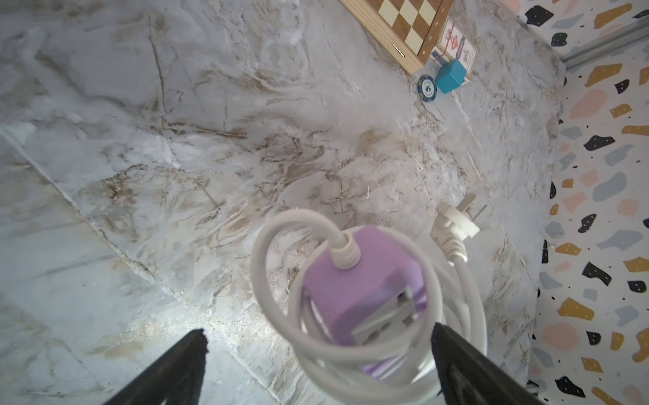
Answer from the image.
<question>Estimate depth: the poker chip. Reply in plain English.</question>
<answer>370 millimetres.</answer>
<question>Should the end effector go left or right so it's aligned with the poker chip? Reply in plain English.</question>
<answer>Looks like right.</answer>
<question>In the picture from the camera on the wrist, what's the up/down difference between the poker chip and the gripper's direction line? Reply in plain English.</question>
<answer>Offset is 88 millimetres up.</answer>
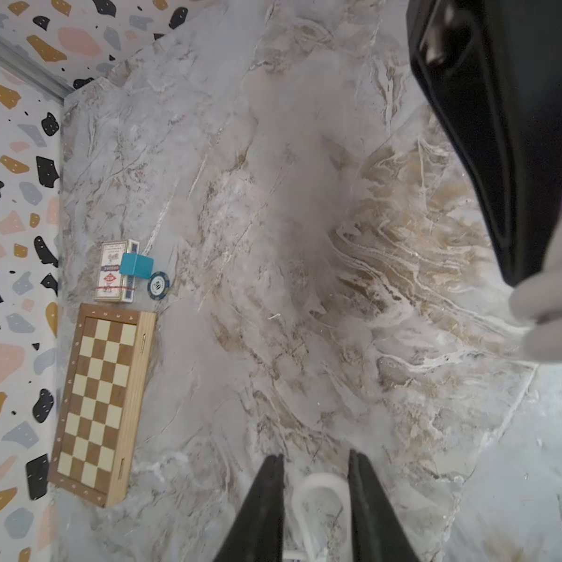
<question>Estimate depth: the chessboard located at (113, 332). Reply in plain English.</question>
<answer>435 millimetres.</answer>
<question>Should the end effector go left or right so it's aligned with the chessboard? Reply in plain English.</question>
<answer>Looks like left.</answer>
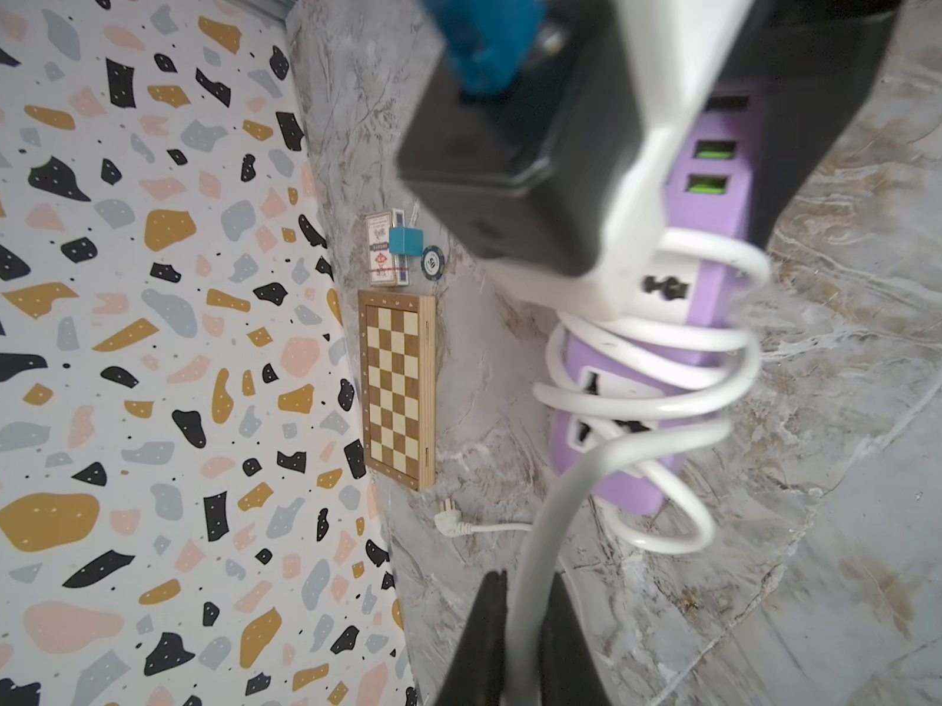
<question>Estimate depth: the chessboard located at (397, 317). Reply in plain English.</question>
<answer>497 millimetres.</answer>
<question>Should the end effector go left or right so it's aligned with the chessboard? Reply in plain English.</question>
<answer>Looks like left.</answer>
